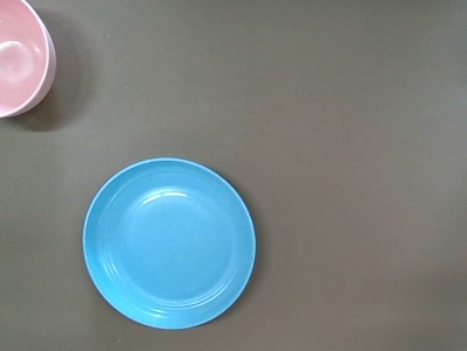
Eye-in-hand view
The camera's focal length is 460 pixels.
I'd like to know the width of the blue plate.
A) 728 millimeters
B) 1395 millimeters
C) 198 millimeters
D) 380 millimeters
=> C)
